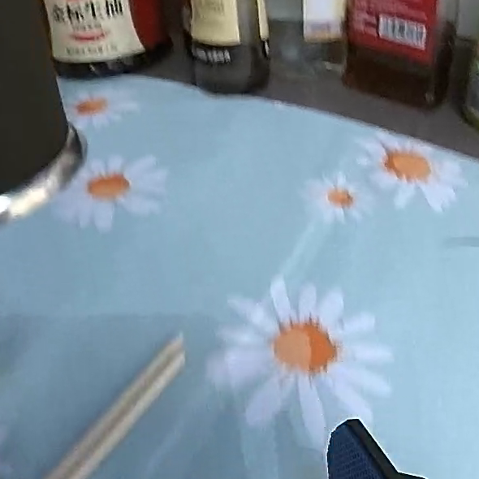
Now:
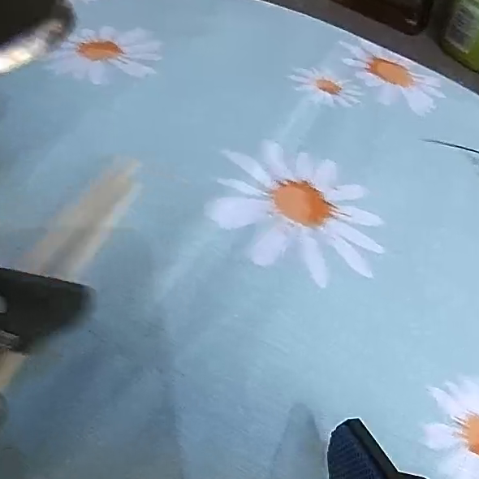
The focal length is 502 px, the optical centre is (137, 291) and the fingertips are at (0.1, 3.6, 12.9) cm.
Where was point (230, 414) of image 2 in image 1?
out of view
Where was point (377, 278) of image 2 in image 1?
[385, 420]
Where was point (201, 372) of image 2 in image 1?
out of view
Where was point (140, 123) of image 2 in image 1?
[144, 274]
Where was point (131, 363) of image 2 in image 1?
out of view
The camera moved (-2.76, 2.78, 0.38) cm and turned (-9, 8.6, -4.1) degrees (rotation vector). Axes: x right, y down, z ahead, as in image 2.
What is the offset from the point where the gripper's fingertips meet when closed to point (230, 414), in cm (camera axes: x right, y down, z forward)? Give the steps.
In image 1: out of view, so can't triangulate
Depth ≈ 13.0 cm
Right of the camera = (x - centre x) × depth / focal length = (230 - 137) × 13.0 / 502 = 2.4 cm
Down from the camera = (y - centre y) × depth / focal length = (414 - 291) × 13.0 / 502 = 3.2 cm
From the fingertips = (right, down, depth) - fingertips = (2.4, 3.2, 13.0) - (0.1, 3.6, 12.9) = (2.3, -0.4, 0.1) cm
Would closing now pinch that exact spot? maybe
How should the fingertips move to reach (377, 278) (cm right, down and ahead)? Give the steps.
In image 1: (385, 420)
Lens distortion: noticeable, but triangulation still works here
With the camera's turn undone = (385, 420) rotated by (9, -8.6, 4.1) degrees = (285, 347)
Parallax in x = 285 - 377 = -92 px
Pixels from centre = 285 - 137 = 148 px
Depth = (focal length × move right - pixels from centre × move ahead) / parallax = (502 × (-2.76) - 148 × 0.38) / (-92) = (-1385.52 - 56.24) / (-92) = -1441.76 / (-92) = 15.7 cm
Right of the camera ≈ 8.1 cm
Down from the camera ≈ -0.5 cm
From the fingertips = (right, down, depth) - fingertips = (8.1, -0.5, 15.7) - (0.1, 3.6, 12.9) = (8.0, -4.1, 2.8) cm
Would closing now pinch that exact spot? no
